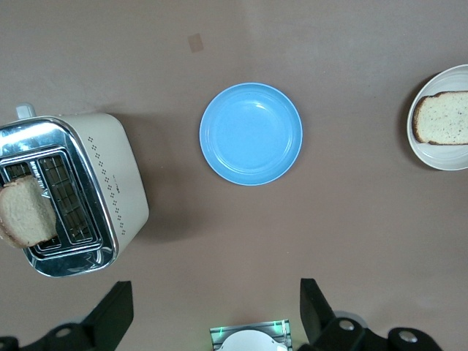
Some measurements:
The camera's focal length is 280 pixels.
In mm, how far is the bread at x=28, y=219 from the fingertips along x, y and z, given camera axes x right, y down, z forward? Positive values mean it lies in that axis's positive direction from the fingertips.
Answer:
[-293, -3, 244]
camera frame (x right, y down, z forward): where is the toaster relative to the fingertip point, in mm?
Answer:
[-215, -95, 237]
